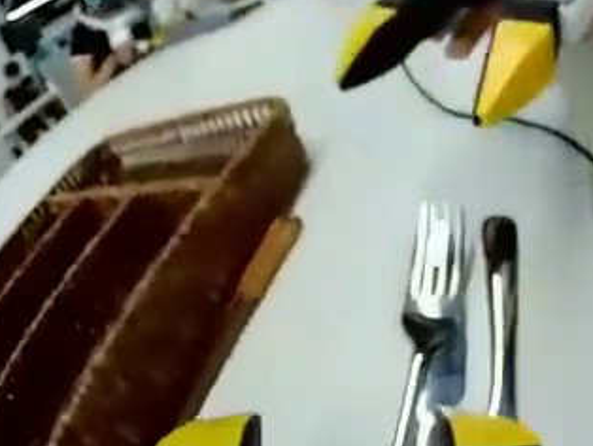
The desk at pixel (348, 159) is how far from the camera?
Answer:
28.1 cm, roughly.
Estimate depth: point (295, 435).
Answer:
Somewhere near 14.5 cm.
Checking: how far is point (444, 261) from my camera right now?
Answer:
Approximately 17.9 cm.
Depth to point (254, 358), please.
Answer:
The depth is 18.2 cm.
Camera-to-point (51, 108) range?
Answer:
Close to 260.2 cm.
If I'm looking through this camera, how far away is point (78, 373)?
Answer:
Around 20.6 cm.
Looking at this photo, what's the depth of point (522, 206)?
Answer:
The depth is 19.2 cm.
